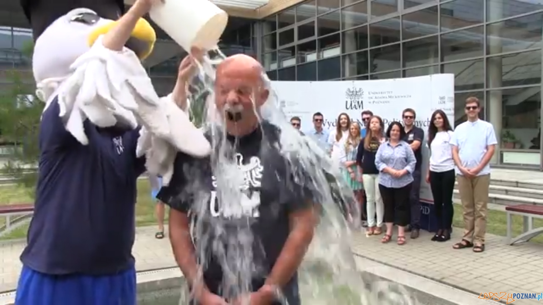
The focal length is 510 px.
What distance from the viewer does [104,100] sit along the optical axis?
5.62 feet

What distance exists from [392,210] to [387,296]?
2.44m

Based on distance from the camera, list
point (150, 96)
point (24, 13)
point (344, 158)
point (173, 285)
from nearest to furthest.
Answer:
point (150, 96) → point (24, 13) → point (173, 285) → point (344, 158)

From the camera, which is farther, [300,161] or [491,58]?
[491,58]

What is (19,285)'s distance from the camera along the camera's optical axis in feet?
6.59

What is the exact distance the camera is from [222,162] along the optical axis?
6.80 feet

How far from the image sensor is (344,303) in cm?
380

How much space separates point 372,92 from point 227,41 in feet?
46.0

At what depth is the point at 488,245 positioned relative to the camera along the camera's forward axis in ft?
21.3

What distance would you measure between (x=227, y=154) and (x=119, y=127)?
0.45 m

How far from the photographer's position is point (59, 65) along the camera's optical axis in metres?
2.08

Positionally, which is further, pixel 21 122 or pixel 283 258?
pixel 21 122

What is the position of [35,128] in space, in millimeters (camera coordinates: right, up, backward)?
(-2966, 302, -6438)

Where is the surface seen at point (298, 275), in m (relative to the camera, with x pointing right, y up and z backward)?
(0.15, -0.66, -2.75)

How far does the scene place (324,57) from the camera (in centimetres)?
1912

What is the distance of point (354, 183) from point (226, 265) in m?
5.66

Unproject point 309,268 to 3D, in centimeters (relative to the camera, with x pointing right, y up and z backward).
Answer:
(26, -81, -356)

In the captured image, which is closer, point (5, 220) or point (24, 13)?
point (24, 13)

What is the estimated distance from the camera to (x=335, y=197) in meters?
2.85

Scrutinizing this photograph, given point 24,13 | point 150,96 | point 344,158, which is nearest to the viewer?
point 150,96

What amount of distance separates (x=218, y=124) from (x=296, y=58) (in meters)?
18.7

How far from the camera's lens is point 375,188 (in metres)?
7.29

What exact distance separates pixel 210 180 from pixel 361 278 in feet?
9.23
